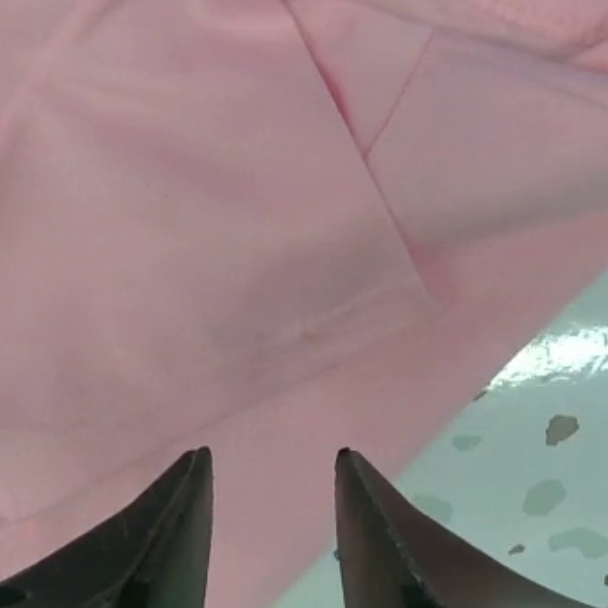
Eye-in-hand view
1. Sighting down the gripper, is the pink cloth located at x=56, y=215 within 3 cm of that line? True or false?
false
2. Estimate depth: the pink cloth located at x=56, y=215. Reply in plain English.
20.1 cm or so.
